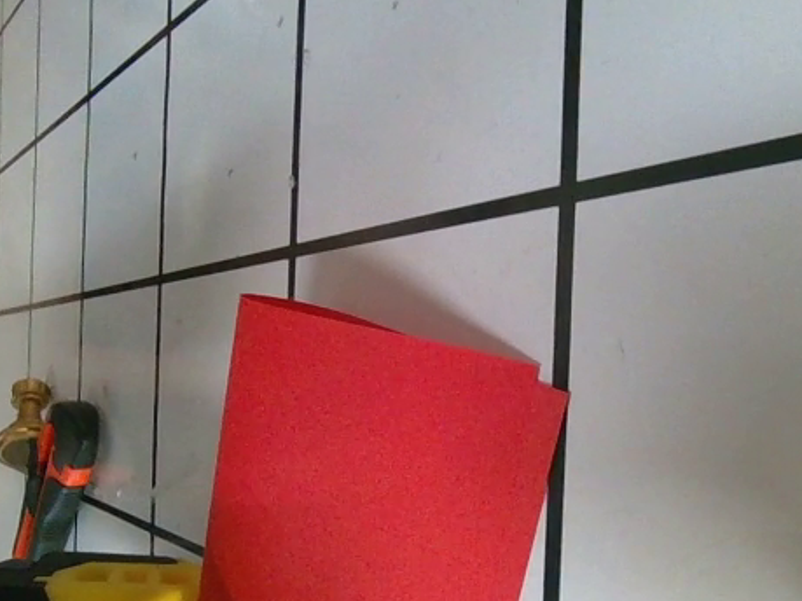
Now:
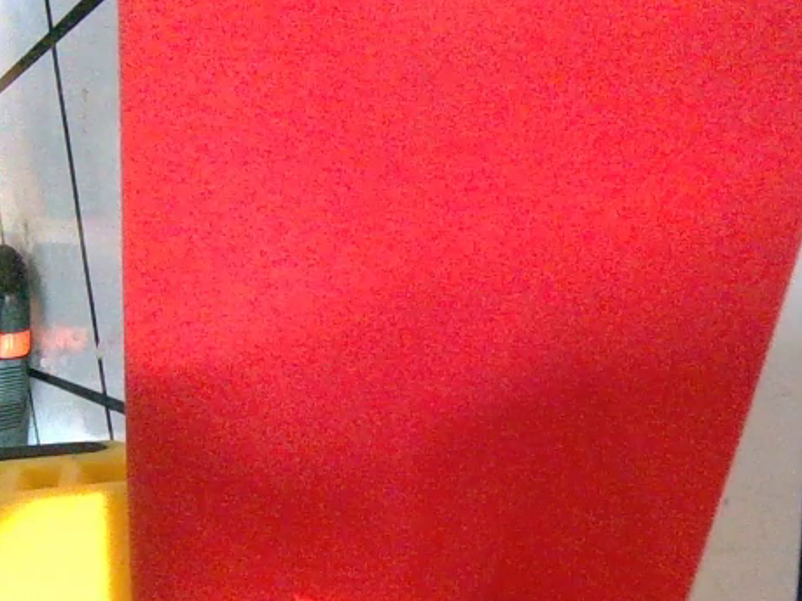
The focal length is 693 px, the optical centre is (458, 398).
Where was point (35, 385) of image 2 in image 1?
[84, 508]
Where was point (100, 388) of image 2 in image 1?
[149, 519]
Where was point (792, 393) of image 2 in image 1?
[536, 571]
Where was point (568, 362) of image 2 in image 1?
[449, 545]
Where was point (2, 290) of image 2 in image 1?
[82, 437]
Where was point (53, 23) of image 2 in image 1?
[161, 270]
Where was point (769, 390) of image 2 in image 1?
[528, 568]
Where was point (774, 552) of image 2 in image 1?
out of view
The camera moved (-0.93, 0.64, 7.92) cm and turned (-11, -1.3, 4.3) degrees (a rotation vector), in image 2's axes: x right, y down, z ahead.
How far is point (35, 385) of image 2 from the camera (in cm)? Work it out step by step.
Same point in image 1: (84, 508)
Lens distortion: small
Without the rotation = (84, 508) rotated by (11, 1.3, -4.3) degrees = (114, 400)
Disparity in x = 114 - 35 = 79 px
Pixels from centre = 114 - 458 = -344 px
Depth = (focal length * move right - pixels from centre * move ahead) / disparity = (693 * (-0.93) - (-344) * 7.92) / 79 = (-644.49 - (-2724.48)) / 79 = 2079.99 / 79 = 26.3 cm
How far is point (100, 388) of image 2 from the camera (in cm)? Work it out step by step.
Same point in image 1: (149, 519)
Lens distortion: small
Without the rotation = (149, 519) rotated by (11, 1.3, -4.3) degrees = (178, 406)
Disparity in x = 178 - 100 = 78 px
Pixels from centre = 178 - 458 = -280 px
Depth = (focal length * move right - pixels from centre * move ahead) / disparity = (693 * (-0.93) - (-280) * 7.92) / 78 = (-644.49 - (-2217.6)) / 78 = 1573.11 / 78 = 20.2 cm
